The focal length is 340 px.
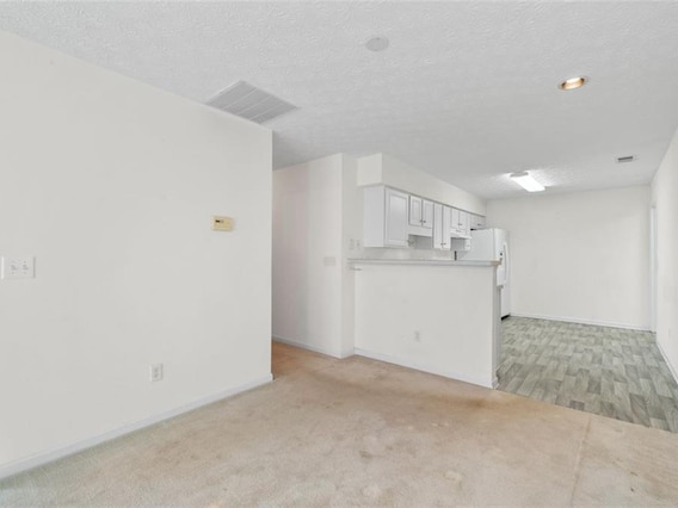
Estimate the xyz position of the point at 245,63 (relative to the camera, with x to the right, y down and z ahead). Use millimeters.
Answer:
(-581, -1191, 2166)

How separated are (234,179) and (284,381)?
1.88m

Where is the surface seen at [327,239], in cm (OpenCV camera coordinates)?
(-13, -18, 408)

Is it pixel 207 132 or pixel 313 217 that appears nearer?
pixel 207 132

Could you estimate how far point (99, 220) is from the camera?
2.24m

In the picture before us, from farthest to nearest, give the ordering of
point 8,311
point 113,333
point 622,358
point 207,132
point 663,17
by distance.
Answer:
point 622,358, point 207,132, point 113,333, point 8,311, point 663,17

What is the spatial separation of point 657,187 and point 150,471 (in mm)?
6205

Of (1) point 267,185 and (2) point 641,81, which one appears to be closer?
(2) point 641,81

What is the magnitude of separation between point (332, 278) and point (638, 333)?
490cm

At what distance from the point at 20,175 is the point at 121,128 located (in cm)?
63

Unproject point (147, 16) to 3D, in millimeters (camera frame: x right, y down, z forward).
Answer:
(-959, -1197, 1762)

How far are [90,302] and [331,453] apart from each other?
1.75 m

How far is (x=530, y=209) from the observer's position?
255 inches

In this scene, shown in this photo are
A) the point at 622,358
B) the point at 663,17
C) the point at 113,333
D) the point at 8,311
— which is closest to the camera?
the point at 663,17

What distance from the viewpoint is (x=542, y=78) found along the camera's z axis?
2.22 metres

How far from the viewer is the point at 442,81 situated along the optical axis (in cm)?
232

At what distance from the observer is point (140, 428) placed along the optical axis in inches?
93.8

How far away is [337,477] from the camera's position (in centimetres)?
183

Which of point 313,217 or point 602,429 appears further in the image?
point 313,217

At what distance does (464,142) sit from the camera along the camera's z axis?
140 inches

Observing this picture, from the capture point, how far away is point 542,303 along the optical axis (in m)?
6.30

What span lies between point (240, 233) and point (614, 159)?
4354mm

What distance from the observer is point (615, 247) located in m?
5.62
